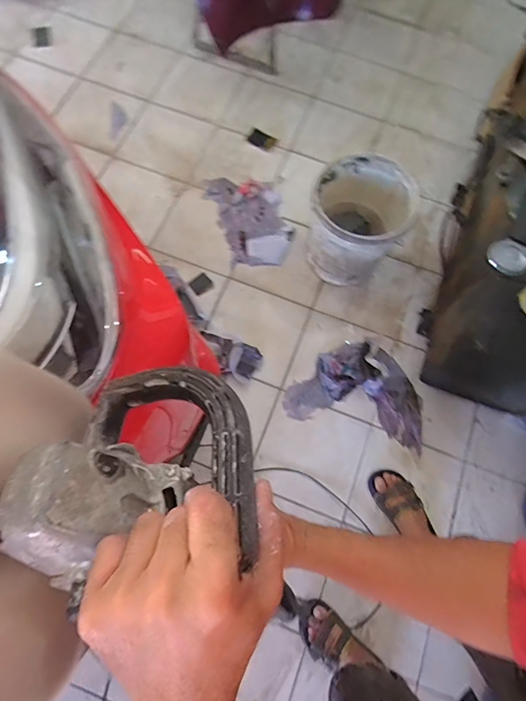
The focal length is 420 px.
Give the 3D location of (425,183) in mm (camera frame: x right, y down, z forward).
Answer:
(649, -669, 1661)

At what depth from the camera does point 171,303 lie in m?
0.586

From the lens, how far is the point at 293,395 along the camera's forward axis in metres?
1.292

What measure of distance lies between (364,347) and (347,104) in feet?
3.781

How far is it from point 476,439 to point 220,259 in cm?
101.3

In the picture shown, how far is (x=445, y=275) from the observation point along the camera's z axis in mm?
1418

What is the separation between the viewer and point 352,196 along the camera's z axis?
1.333 metres

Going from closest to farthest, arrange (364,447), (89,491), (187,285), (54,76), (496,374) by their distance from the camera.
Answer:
(89,491), (496,374), (364,447), (187,285), (54,76)

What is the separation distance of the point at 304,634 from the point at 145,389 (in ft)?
3.326

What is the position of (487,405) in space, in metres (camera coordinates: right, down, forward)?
(0.693, 0.171, 1.285)

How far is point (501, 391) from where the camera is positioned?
120.5 cm

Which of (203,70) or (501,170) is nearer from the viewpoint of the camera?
(501,170)

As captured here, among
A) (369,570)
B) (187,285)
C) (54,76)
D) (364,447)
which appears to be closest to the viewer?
(369,570)

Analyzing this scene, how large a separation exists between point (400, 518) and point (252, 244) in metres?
0.980

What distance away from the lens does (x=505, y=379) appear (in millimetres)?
1115

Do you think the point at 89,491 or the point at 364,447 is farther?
the point at 364,447

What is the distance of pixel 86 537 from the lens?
25.4cm

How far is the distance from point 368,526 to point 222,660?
3.429ft

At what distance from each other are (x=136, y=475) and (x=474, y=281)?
1.089m

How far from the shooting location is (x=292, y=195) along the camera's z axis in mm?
1490

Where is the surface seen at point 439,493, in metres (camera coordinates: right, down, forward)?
(0.515, 0.416, 1.209)

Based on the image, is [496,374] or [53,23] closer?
[496,374]

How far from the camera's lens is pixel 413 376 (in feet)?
4.298
